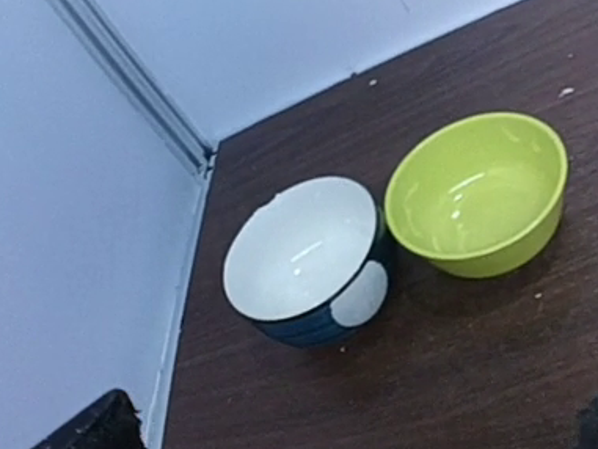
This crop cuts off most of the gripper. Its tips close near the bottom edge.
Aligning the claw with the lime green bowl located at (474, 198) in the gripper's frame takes 77 mm right and 83 mm down.
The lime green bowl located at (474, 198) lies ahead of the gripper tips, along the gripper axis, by 244 mm.
